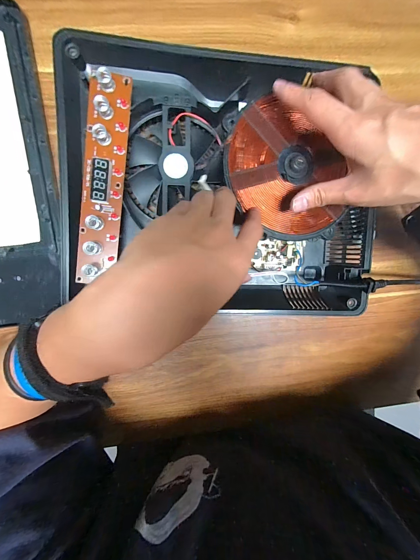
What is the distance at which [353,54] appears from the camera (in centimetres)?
31.2

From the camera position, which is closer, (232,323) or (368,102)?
(368,102)

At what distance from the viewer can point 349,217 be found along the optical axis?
0.988 ft

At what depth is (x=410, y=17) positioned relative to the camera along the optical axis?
1.020 ft

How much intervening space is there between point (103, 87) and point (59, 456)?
1.160ft

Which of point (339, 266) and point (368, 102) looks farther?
point (339, 266)

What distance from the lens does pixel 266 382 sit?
0.339m

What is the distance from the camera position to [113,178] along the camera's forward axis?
0.243 metres

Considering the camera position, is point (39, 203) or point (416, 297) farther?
point (416, 297)

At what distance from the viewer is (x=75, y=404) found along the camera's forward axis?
26.4cm

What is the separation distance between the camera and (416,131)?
17.0 cm

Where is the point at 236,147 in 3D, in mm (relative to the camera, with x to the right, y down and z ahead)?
(28, -140, 250)

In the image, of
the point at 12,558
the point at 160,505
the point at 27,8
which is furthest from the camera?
the point at 27,8

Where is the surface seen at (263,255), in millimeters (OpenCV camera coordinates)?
(68, -31, 301)

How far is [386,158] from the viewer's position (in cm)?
18.0

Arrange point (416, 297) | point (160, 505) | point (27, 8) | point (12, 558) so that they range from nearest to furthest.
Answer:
point (12, 558) → point (160, 505) → point (27, 8) → point (416, 297)

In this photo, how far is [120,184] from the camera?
9.69 inches

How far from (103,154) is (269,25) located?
266 mm

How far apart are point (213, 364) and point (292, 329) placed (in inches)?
4.72

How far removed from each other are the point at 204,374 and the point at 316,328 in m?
0.169

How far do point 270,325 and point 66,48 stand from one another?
14.78 inches

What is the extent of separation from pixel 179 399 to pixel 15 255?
274mm

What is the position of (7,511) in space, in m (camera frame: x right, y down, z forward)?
(-0.146, 0.167, 0.171)
